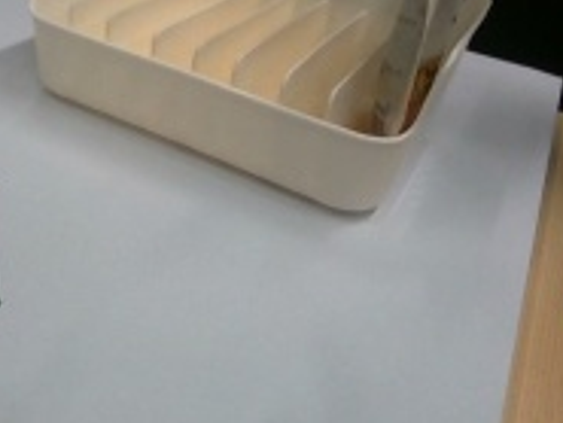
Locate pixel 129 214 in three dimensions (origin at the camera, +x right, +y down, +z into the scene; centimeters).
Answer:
(-7.1, 0.1, 30.2)

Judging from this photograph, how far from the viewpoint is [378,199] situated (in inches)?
12.99

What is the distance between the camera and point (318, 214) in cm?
33.1

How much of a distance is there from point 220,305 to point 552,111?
12.91 inches

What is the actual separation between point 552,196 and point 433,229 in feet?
0.411

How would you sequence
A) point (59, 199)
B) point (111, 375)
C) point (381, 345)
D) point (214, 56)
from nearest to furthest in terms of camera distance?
point (111, 375) → point (381, 345) → point (59, 199) → point (214, 56)

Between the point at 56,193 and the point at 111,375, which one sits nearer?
the point at 111,375

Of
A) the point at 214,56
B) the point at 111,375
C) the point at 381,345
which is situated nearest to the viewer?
the point at 111,375

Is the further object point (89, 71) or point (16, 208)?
point (89, 71)

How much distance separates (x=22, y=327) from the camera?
0.781 feet

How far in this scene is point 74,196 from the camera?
0.305m

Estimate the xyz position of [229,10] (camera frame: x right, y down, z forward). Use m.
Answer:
(-0.030, -0.117, 0.376)

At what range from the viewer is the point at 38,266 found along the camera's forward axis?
0.264 meters

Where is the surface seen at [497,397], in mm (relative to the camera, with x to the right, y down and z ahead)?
(80, 69, 261)

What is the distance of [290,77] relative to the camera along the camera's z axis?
1.017 feet

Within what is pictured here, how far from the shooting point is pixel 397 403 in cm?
24.8

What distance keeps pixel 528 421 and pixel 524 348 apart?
0.140ft

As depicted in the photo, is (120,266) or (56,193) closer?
(120,266)

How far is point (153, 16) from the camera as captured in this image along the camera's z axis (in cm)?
35.7

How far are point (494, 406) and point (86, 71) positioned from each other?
0.250m

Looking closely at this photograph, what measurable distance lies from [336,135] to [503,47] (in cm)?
46.2

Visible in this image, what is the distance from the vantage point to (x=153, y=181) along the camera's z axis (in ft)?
1.068
